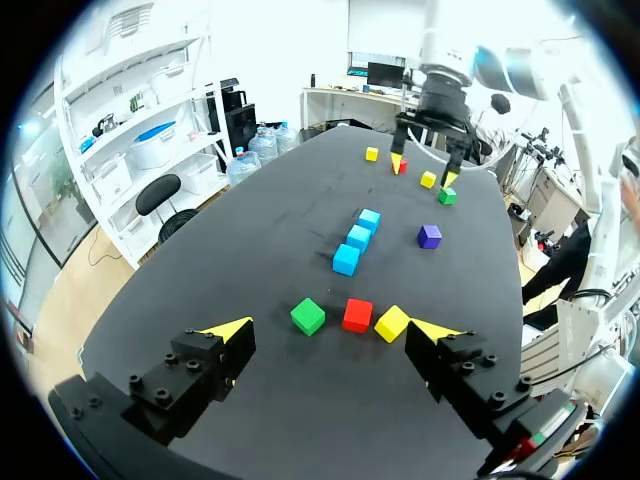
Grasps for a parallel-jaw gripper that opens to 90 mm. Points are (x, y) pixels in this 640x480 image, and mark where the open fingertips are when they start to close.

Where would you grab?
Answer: [[329, 258], [362, 269]]

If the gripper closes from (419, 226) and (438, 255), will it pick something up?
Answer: Yes

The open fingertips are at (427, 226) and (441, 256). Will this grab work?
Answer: Yes

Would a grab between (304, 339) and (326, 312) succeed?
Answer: Yes

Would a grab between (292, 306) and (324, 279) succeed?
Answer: No

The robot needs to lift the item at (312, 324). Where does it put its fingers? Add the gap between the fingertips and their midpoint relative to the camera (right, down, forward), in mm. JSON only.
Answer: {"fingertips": [[290, 332], [324, 306]], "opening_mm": 56, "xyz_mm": [-27, 94, 251]}

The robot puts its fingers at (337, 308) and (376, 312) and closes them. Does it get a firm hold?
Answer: Yes

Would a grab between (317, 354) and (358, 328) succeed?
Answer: No

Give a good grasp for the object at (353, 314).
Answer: [[342, 344], [366, 295]]

